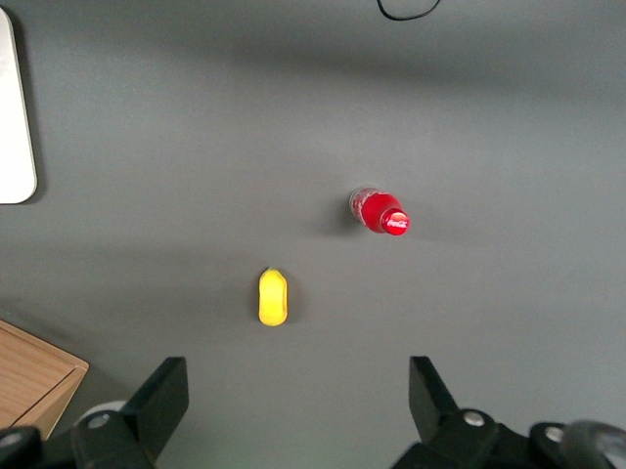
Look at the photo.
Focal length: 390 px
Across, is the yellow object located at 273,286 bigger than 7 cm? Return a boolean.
False
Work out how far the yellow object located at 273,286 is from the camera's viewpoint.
57.1 cm
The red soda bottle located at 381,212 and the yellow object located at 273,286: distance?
20.9 cm
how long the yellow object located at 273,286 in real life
8.5 cm
